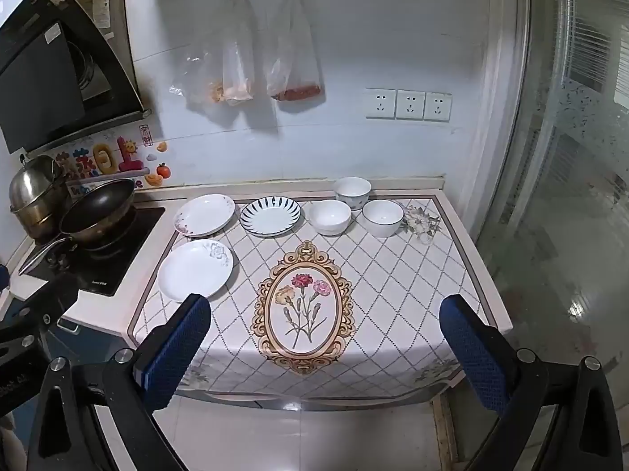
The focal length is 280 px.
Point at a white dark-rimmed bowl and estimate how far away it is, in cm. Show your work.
Location: (327, 218)
Edges: (307, 217), (351, 217)
Size in pixels = 351 - 307 = 44 px
Physical size ≈ 11.8 cm
Depth = focal length × physical size / size in pixels = 280 × 11.8 / 44 = 75.1 cm
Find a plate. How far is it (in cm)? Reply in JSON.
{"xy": [198, 267], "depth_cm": 63.6}
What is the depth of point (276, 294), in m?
0.589
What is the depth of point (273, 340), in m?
0.499
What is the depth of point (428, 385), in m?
0.600
